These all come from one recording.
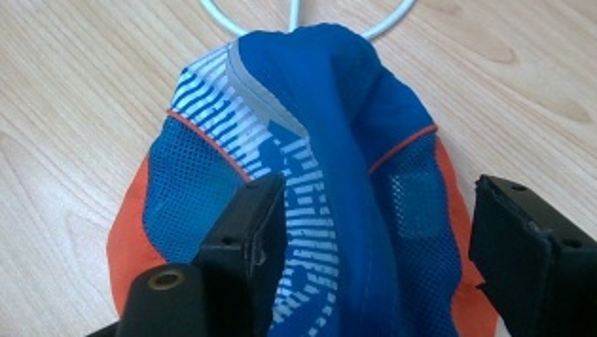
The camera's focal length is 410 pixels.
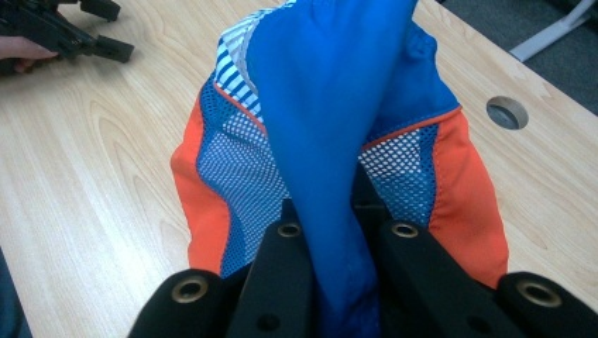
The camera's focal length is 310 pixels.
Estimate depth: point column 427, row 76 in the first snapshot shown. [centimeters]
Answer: About 21.8 cm from the camera.
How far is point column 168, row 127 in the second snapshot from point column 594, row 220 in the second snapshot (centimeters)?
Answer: About 45.9 cm, straight-line.
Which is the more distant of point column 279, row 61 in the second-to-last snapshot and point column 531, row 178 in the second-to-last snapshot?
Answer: Point column 531, row 178 in the second-to-last snapshot lies farther out.
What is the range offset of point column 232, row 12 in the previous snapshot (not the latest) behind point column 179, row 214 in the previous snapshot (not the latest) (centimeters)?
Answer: Depth difference is 6.8 cm.
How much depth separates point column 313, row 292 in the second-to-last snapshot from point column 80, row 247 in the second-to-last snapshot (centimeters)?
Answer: Around 6.6 cm deeper.
